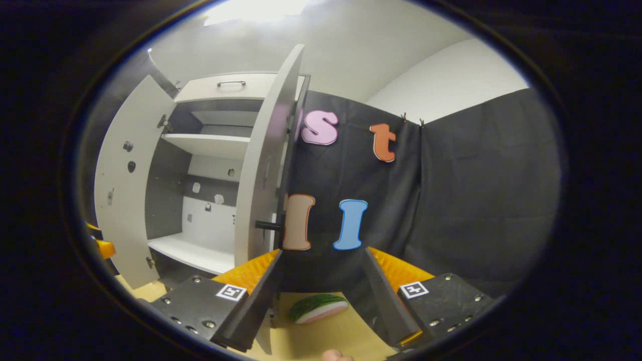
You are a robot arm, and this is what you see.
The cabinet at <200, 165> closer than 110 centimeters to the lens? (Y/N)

Y.

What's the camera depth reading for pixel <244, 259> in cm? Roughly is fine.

14

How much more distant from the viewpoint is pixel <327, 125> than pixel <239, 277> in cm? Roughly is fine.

73

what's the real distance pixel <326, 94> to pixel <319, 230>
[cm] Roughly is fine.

91

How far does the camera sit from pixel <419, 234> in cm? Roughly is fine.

76

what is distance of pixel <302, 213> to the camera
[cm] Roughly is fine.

79

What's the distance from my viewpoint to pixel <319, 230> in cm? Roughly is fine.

80

